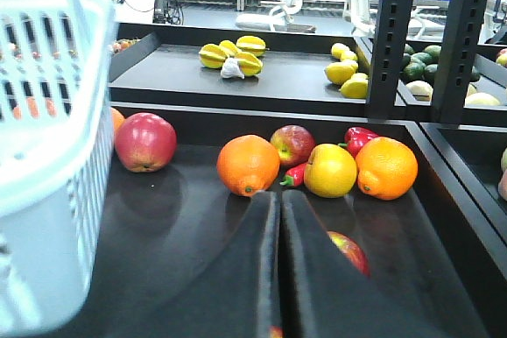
How far does the basket near (55,152) sit to either side of the jaws? Answer in inches. Positive means right. -4.5
If we only count the gripper's forward direction, how far is the basket near (55,152) from the fingertips? Answer in inches. 4.2
